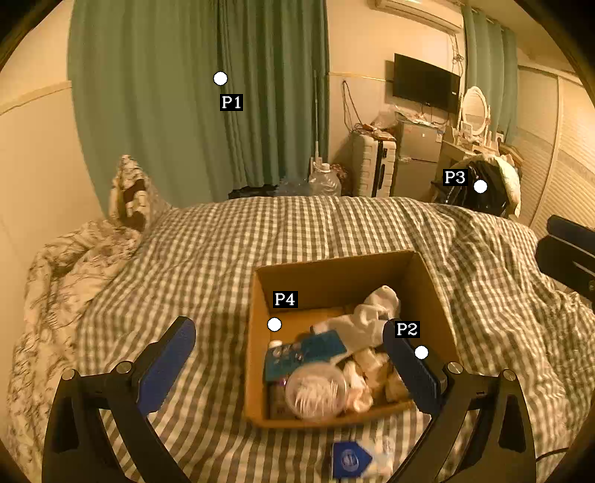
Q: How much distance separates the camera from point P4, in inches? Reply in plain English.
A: Approximately 13.4 inches.
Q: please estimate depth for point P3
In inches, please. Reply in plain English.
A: The camera is 36.1 inches from point P3.
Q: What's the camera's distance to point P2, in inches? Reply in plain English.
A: 3.0 inches from the camera.
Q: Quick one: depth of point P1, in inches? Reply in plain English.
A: Roughly 58.8 inches from the viewpoint.
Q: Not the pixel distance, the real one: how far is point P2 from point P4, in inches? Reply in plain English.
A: About 11.2 inches apart.
